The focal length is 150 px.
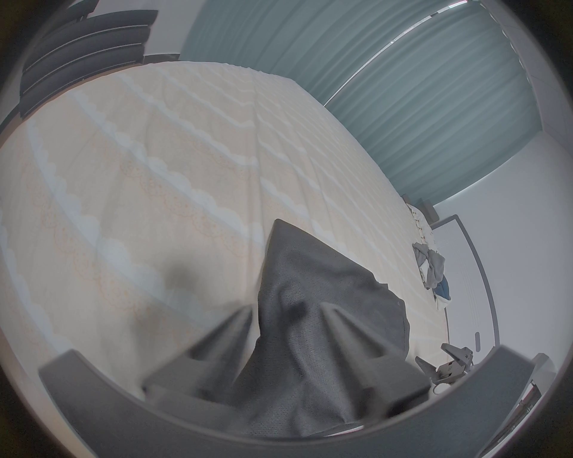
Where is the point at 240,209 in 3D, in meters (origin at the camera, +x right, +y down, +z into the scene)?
(-0.042, -0.019, 0.139)

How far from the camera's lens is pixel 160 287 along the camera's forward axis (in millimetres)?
77

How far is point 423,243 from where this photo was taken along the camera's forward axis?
3.154 ft

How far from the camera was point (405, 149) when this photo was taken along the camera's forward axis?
1142 mm

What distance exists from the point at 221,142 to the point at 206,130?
25 mm

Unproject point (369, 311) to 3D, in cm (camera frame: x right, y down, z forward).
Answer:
(10.5, 10.3, 16.5)

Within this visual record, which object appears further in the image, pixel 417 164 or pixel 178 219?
pixel 417 164

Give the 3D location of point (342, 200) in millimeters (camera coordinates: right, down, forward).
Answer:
(112, -57, 292)

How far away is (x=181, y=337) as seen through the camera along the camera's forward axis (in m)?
0.072

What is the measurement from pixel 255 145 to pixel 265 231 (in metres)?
0.130

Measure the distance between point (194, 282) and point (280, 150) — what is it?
218 mm

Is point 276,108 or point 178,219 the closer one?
point 178,219

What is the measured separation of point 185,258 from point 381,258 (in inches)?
13.76

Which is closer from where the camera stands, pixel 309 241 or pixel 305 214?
pixel 309 241

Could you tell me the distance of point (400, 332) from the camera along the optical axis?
0.624 feet

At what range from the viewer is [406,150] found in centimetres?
113.9

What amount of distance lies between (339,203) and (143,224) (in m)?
0.281

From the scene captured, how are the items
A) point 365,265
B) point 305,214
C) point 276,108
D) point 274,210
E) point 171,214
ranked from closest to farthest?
point 171,214 < point 274,210 < point 305,214 < point 365,265 < point 276,108

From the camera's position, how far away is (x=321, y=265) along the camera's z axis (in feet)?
0.468

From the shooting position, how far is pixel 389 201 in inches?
26.13

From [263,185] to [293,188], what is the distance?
5.0cm

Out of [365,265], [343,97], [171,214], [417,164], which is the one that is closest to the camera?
[171,214]

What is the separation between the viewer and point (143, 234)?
82 mm
